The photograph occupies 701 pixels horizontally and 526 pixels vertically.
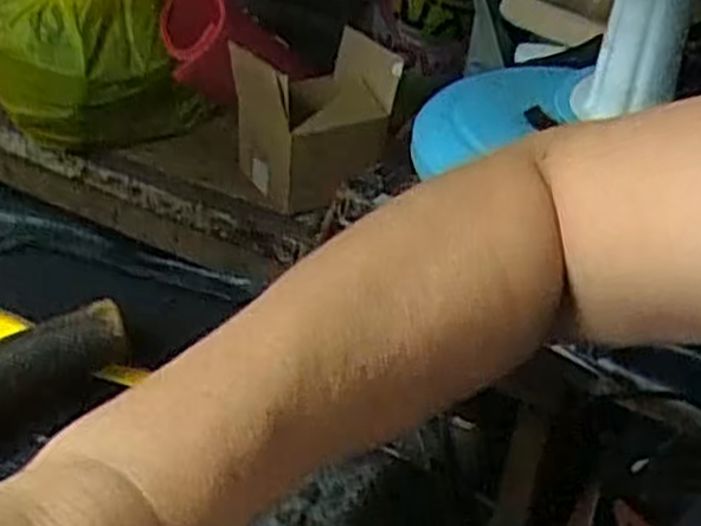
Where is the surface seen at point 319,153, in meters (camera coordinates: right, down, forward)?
(-0.035, -0.124, 0.990)

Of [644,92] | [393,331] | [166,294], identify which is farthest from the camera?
[644,92]

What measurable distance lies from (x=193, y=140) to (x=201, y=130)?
0.091ft

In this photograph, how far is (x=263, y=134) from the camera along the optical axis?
1007 mm

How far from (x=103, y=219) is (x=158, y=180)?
10.8cm

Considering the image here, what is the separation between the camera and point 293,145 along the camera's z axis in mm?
968

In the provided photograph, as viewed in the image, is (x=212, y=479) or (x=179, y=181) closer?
(x=212, y=479)

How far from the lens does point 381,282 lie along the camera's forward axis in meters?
0.278

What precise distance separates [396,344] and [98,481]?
9.8 cm

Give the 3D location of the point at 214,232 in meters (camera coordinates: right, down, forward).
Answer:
(-0.161, -0.036, 1.040)

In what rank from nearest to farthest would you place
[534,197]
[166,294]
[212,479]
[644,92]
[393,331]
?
1. [212,479]
2. [393,331]
3. [534,197]
4. [166,294]
5. [644,92]

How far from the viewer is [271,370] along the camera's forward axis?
25.2cm

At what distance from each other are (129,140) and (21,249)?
0.710 m

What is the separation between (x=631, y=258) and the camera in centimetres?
27.7

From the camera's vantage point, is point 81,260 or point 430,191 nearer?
point 430,191

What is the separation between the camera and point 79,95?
3.394 ft

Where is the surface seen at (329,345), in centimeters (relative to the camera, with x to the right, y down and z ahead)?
(-0.6, 2.5, 26.4)

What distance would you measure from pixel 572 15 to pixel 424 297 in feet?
2.203

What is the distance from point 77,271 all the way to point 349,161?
2.058 feet

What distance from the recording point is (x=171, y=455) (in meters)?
0.226

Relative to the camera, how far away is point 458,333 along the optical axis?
27.7 cm

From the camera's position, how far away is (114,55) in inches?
41.12

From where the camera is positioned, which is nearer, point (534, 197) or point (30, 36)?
point (534, 197)
